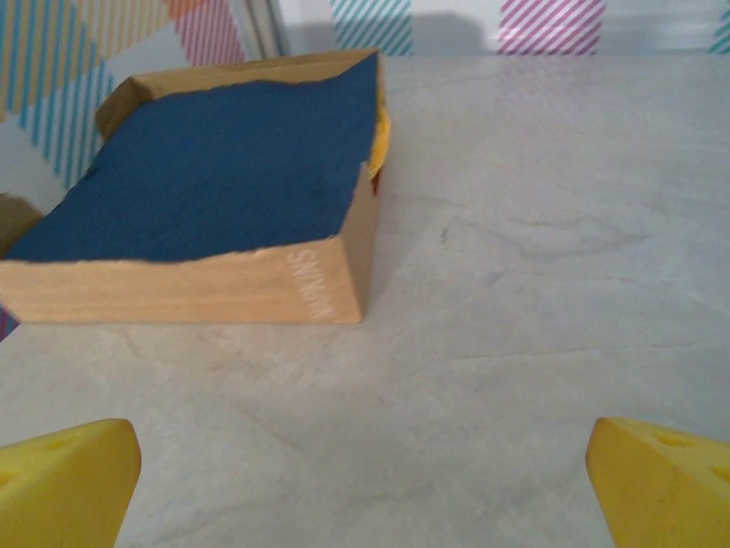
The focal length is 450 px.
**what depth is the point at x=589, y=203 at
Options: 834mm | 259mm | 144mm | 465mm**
259mm

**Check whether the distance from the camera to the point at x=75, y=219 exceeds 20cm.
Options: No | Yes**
Yes

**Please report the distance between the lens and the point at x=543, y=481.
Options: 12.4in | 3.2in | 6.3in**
6.3in

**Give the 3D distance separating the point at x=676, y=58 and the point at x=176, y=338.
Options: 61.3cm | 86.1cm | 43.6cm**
43.6cm

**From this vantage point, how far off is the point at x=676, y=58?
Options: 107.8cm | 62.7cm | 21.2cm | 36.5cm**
36.5cm

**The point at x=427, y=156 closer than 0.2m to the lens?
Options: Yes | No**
No

